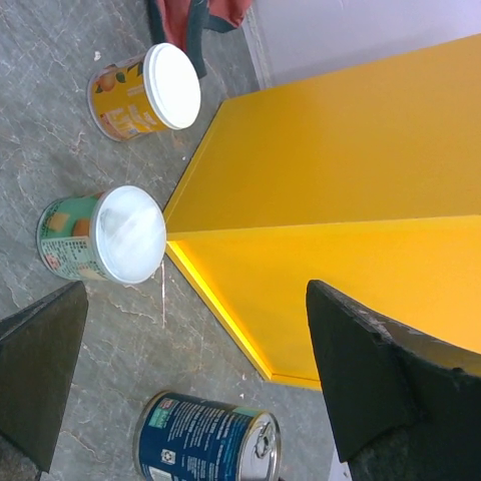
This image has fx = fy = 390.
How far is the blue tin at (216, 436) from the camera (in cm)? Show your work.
Real size ≈ 13.4 cm
Endpoints: (134, 436), (280, 436)
Size in pixels = 280 − 134 = 146 px
Depth = focal length × real size / size in pixels = 390 × 13.4 / 146 = 35.8 cm
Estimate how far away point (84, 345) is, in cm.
31.7
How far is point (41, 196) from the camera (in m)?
0.29
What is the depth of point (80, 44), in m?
0.33
